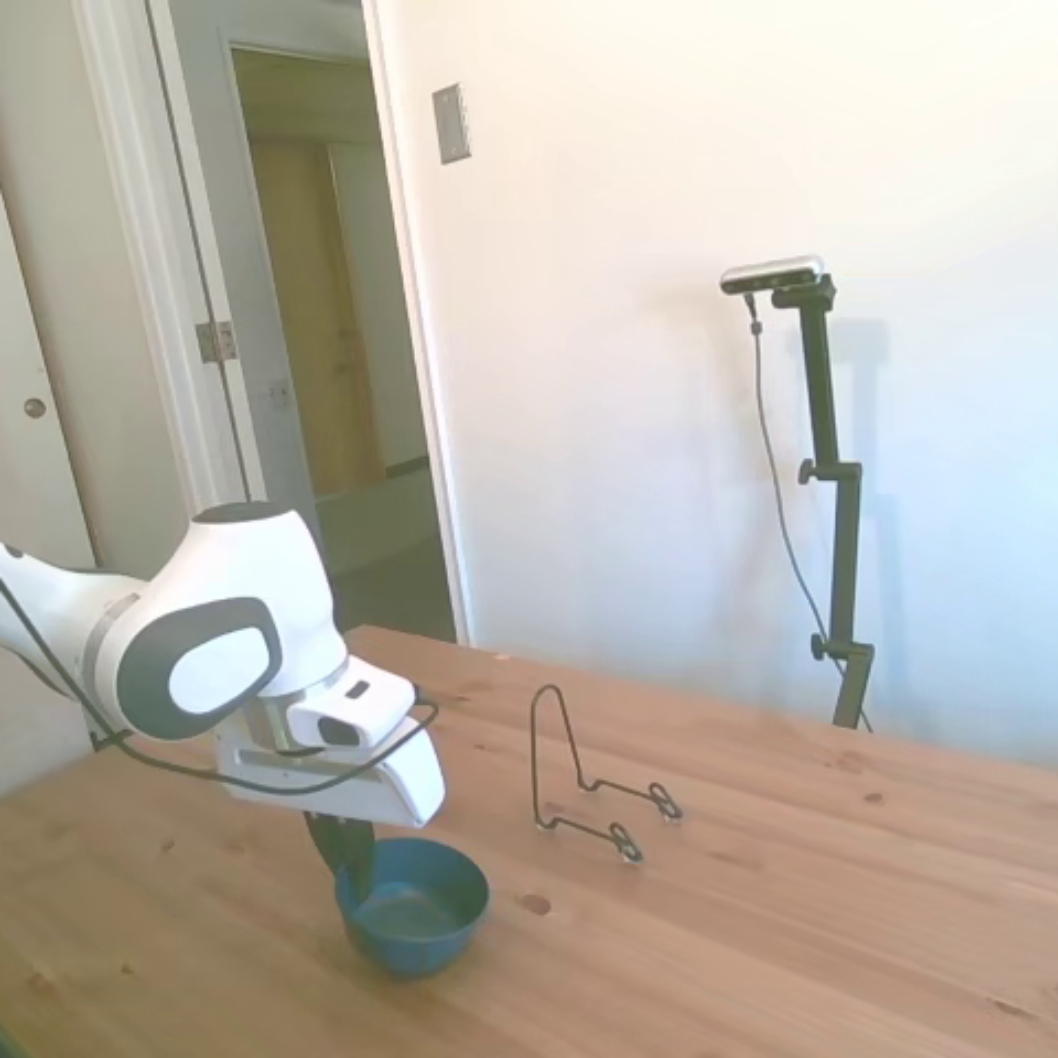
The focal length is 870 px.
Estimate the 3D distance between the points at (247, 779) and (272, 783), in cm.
2.6
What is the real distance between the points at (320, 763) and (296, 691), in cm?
7.8
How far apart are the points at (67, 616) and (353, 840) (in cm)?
27.9
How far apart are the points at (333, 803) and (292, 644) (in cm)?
14.6
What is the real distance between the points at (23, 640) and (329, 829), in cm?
27.4
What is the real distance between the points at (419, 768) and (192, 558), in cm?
22.1
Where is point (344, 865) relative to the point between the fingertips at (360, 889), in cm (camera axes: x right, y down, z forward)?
-0.9, -2.9, -2.2
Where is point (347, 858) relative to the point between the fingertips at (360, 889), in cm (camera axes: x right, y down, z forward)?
-0.7, -3.6, -2.7
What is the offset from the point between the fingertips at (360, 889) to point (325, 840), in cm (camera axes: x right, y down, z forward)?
-2.5, -4.9, -2.3
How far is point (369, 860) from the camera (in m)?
0.716
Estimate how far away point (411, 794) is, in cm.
62.4
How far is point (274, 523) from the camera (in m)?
0.594
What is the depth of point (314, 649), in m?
0.622
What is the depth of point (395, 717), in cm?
62.5
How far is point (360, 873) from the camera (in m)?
0.705
